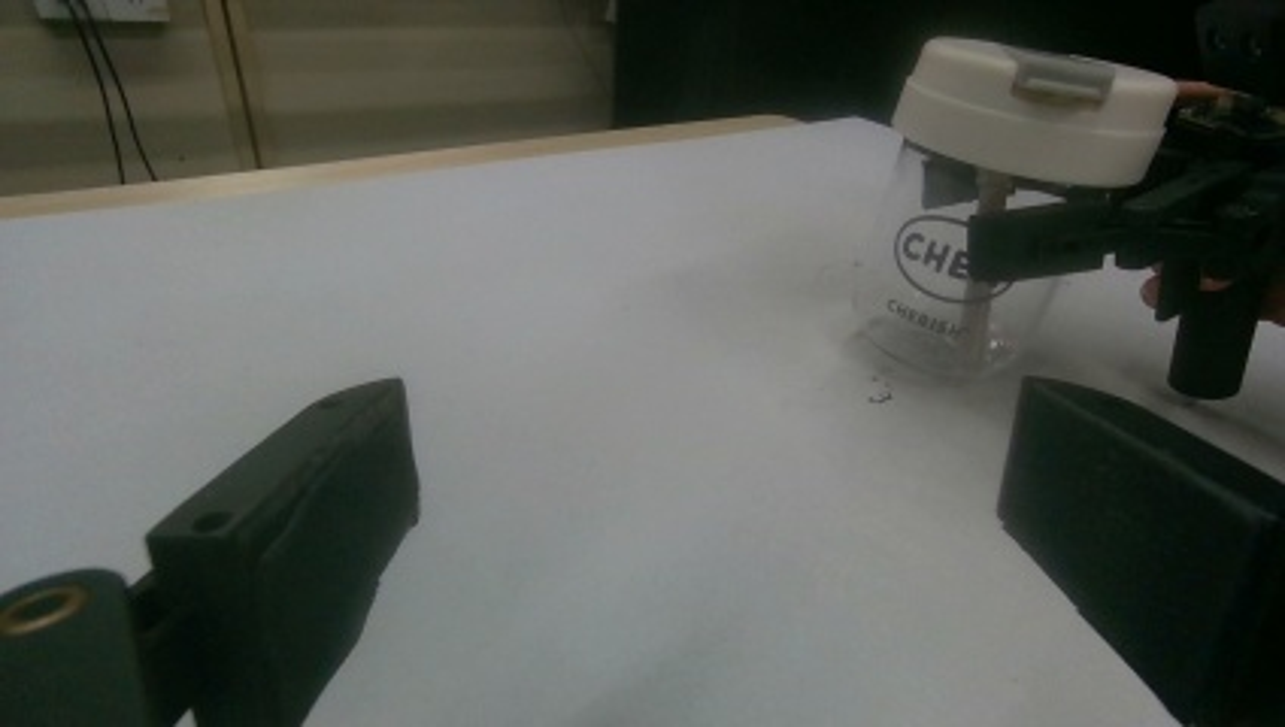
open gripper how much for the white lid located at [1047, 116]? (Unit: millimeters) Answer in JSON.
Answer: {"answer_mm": 34}
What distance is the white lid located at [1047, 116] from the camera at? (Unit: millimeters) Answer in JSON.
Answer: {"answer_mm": 200}
